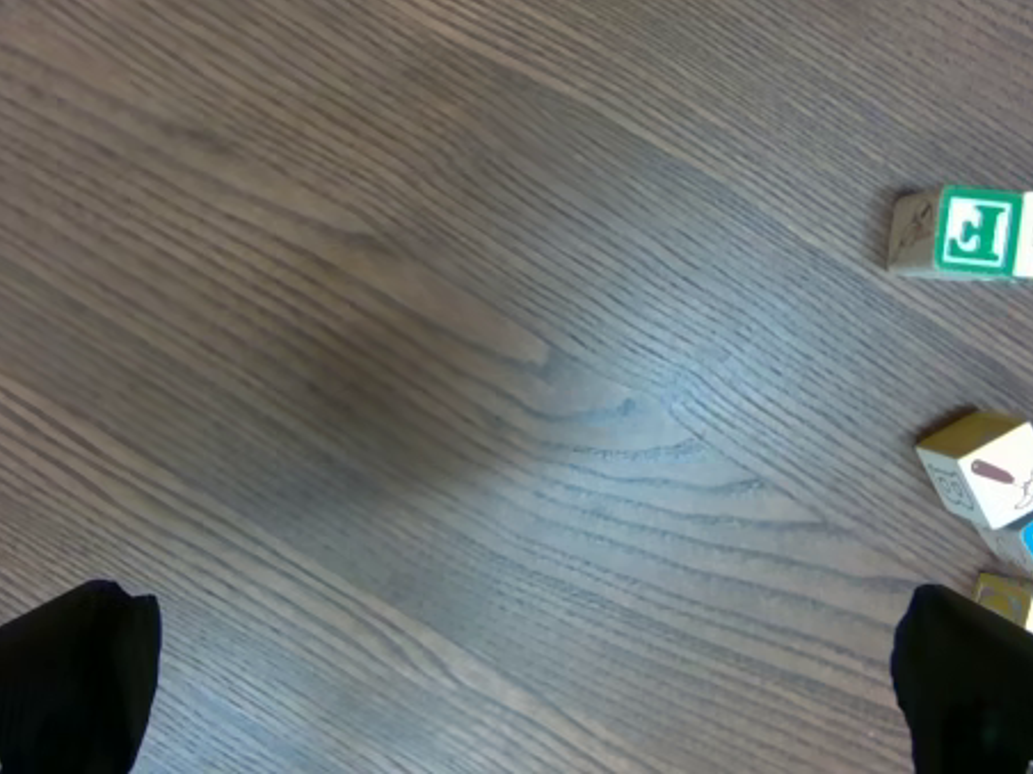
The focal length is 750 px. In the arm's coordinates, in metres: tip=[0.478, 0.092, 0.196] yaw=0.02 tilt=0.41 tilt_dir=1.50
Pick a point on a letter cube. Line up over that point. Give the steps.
Letter cube: pixel (970, 234)
Where the gripper would land: (476, 427)
Gap right in the image ≈ 0.175 m
Gap up in the image ≈ 0.075 m
Image right, in the arm's axes = (cos(yaw), sin(yaw)) = (cos(0.02), sin(0.02)) = (1.000, 0.020)
Image up, in the arm's axes = (-sin(yaw), cos(yaw)) = (-0.020, 1.000)
Move = gap right * image right + gap up * image up = 0.175 * (1.000, 0.020) + 0.075 * (-0.020, 1.000) = (0.173, 0.079) m
Target = tip + move = (0.478, 0.092) + (0.173, 0.079) = (0.651, 0.171) m
Distance to move = sqrt(0.173^2 + 0.079^2) = 0.190 m
Lined up already (within 0.02 m)? 0.190 >= 0.02, so no
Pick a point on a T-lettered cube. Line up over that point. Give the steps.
T-lettered cube: pixel (986, 457)
Where the gripper would land: (476, 427)
Gap right in the image ≈ 0.186 m
Gap up in the image ≈ -0.006 m
Image right, in the arm's axes = (cos(yaw), sin(yaw)) = (cos(0.02), sin(0.02)) = (1.000, 0.020)
Image up, in the arm's axes = (-sin(yaw), cos(yaw)) = (-0.020, 1.000)
Move = gap right * image right + gap up * image up = 0.186 * (1.000, 0.020) + (-0.006) * (-0.020, 1.000) = (0.186, -0.002) m
Target = tip + move = (0.478, 0.092) + (0.186, -0.002) = (0.664, 0.090) m
Distance to move = sqrt(0.186^2 + (-0.002)^2) = 0.186 m
Lined up already (within 0.02 m)? 0.186 >= 0.02, so no
